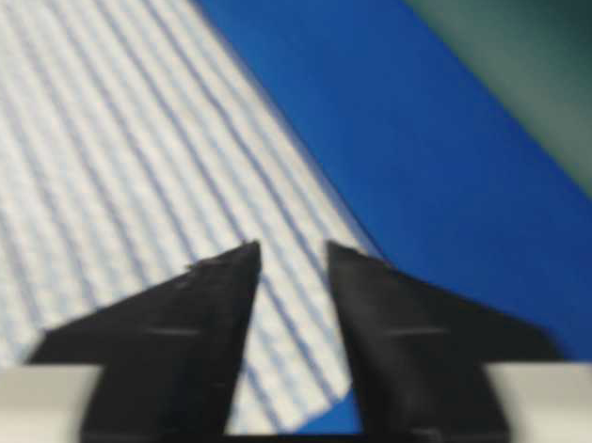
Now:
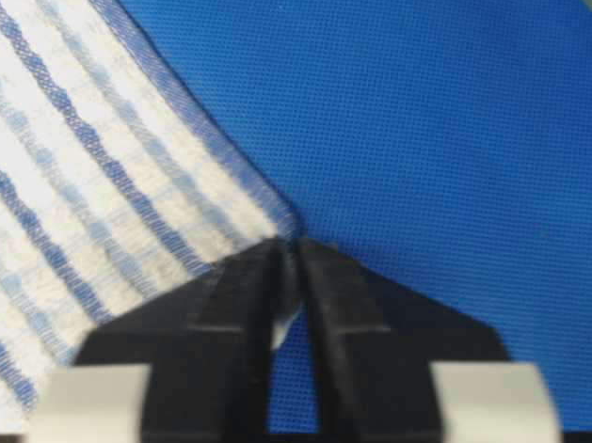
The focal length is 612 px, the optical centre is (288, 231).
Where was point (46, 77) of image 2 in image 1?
[284, 205]
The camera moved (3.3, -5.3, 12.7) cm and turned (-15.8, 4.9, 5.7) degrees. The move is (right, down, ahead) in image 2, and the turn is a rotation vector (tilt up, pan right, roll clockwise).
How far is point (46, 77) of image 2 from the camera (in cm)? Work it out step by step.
Match in image 1: (284, 205)
Lens distortion: small
Without the rotation = (284, 205) rotated by (15.8, -4.9, -5.7) degrees = (218, 32)
Disparity in x = 218 - 46 = 172 px
Pixels from centre = 218 - 288 = -70 px
Depth = (focal length * move right - pixels from centre * move ahead) / disparity = (612 * 3.3 - (-70) * 12.7) / 172 = (2019.6 - (-889)) / 172 = 2908.6 / 172 = 16.9 cm
